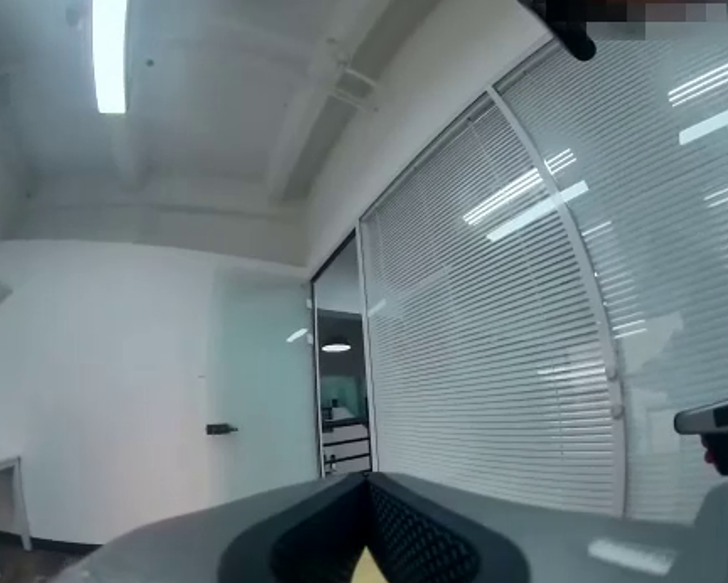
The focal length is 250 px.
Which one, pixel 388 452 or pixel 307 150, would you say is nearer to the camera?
pixel 388 452

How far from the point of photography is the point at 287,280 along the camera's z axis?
2.314 meters

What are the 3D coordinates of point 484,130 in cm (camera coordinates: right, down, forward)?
(51.8, -71.5, 100.2)

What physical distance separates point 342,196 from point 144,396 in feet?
6.980

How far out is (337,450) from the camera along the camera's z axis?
7.141 feet

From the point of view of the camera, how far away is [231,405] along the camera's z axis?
165.2 centimetres

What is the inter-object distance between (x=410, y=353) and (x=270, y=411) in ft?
4.306

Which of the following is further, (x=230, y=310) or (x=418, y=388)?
(x=230, y=310)

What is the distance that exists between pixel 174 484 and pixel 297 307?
175.4 cm

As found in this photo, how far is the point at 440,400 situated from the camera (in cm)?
98.5

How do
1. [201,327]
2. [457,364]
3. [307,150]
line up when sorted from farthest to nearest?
[307,150], [201,327], [457,364]

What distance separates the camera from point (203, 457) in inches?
54.57

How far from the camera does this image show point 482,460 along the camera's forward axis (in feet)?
2.472

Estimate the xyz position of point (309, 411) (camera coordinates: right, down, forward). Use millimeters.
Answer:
(-462, 1006, 1942)

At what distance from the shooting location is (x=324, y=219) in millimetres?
2261

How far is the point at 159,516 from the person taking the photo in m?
1.026

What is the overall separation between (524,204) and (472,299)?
0.397 metres

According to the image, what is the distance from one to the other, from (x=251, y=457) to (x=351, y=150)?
2.554m

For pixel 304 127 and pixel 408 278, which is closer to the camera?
pixel 408 278

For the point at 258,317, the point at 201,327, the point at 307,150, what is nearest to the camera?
the point at 201,327

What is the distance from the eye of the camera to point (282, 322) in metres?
2.131

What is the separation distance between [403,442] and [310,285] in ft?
5.593

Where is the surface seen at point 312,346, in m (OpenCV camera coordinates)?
(-0.459, 0.482, 2.193)
